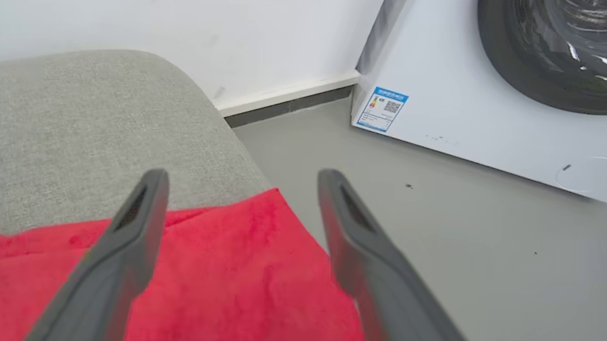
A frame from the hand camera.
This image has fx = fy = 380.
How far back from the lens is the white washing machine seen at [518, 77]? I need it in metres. 0.771 metres
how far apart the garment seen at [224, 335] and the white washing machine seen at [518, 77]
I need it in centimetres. 76.8 centimetres
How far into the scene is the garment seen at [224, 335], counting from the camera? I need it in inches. 7.9 inches
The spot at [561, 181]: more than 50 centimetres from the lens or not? yes
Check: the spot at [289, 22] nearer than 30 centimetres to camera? no
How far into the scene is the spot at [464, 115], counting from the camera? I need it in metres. 0.867 metres
